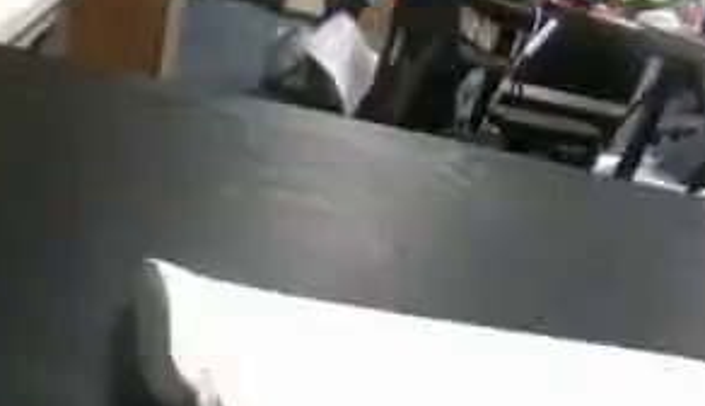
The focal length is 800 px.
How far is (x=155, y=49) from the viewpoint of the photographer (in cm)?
103.0

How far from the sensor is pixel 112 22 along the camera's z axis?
3.495ft

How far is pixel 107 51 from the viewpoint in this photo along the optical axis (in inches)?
42.65

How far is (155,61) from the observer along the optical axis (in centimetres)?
104.5
